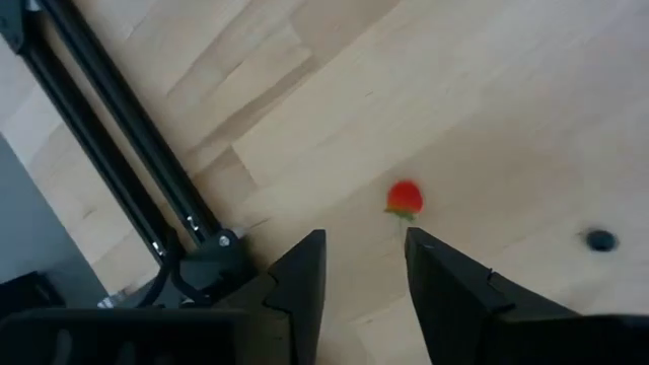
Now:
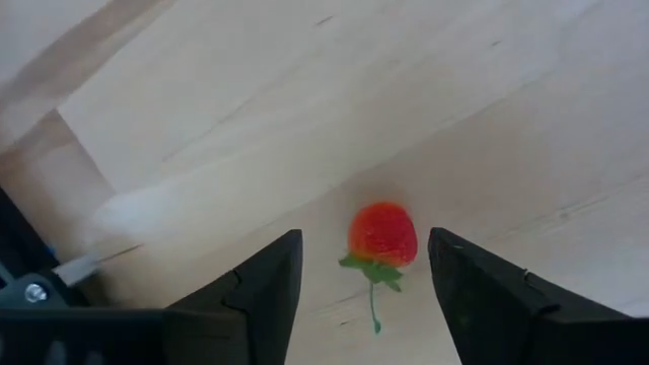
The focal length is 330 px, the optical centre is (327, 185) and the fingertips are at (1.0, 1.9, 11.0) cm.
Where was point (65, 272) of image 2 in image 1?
[234, 231]
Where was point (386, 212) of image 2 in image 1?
[406, 183]
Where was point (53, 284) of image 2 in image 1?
[232, 236]
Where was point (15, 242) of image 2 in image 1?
[206, 218]
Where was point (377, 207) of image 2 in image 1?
[401, 183]
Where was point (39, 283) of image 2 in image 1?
[226, 235]
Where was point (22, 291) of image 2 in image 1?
[217, 240]
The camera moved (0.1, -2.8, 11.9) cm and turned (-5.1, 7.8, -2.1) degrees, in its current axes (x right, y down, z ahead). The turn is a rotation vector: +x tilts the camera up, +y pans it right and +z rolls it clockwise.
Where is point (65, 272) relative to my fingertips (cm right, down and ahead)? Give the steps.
Match in image 1: (234, 231)
Lens distortion: small
Corrected for the turn = (234, 231) rotated by (5.1, -7.8, 2.1) degrees = (183, 198)
Shift in x = 183 - 65 = 118 px
Pixels from centre = 183 - 327 = -144 px
Depth = (focal length * move right - pixels from centre * move ahead) / shift = (330 * 0.1 - (-144) * 11.9) / 118 = (33 - (-1713.6)) / 118 = 1746.6 / 118 = 14.8 cm
Right of the camera: about -12.0 cm
Down from the camera: about 3.9 cm
From the fingertips = (right, down, depth) - fingertips = (-12.0, 3.9, 14.8) - (1.0, 1.9, 11.0) = (-13.0, 2.0, 3.8) cm
Between the fingers? no
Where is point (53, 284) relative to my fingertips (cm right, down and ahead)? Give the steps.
Match in image 1: (232, 236)
Lens distortion: small
Corrected for the turn = (232, 236) rotated by (5.1, -7.8, 2.1) degrees = (181, 204)
Shift in x = 181 - 53 = 128 px
Pixels from centre = 181 - 327 = -146 px
Depth = (focal length * move right - pixels from centre * move ahead) / shift = (330 * 0.1 - (-146) * 11.9) / 128 = (33 - (-1737.4)) / 128 = 1770.4 / 128 = 13.8 cm
Right of the camera: about -11.6 cm
Down from the camera: about 4.2 cm
From the fingertips = (right, down, depth) - fingertips = (-11.6, 4.2, 13.8) - (1.0, 1.9, 11.0) = (-12.6, 2.3, 2.8) cm
Between the fingers? no
